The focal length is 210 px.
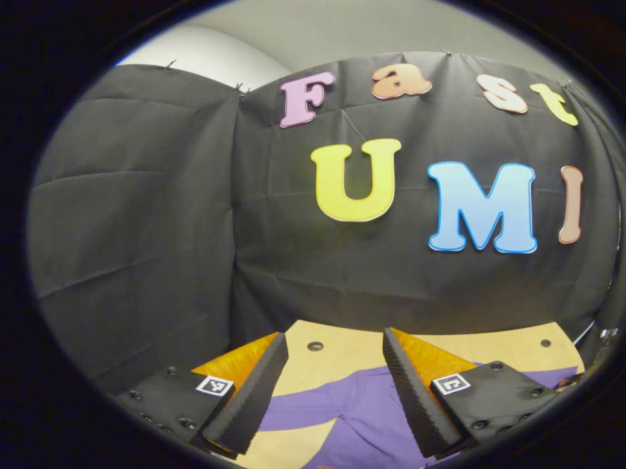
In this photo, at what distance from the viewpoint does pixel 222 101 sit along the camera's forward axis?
103.6 centimetres

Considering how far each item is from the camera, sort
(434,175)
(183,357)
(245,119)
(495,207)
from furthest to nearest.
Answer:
1. (245,119)
2. (183,357)
3. (434,175)
4. (495,207)

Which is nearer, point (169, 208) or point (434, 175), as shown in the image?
point (434, 175)

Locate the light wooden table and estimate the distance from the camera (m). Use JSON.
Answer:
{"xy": [349, 355], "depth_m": 0.619}

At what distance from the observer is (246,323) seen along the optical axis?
1.16 m

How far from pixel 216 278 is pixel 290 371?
0.73 meters

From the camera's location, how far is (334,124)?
2.545 feet

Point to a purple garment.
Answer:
[349,413]

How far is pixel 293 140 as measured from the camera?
0.89 m

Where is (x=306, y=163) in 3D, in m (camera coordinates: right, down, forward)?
(-0.035, -0.352, 0.858)

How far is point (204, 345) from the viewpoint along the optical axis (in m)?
0.87

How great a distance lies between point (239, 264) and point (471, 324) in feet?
3.77

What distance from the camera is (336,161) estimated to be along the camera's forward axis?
779mm

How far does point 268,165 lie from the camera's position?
3.194 feet

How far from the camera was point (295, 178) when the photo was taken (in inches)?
35.09

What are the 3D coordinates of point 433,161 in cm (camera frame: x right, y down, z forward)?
(39.5, -28.2, 57.2)

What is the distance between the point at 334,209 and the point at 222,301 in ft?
2.83

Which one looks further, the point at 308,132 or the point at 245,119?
the point at 245,119

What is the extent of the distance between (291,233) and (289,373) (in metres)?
0.64
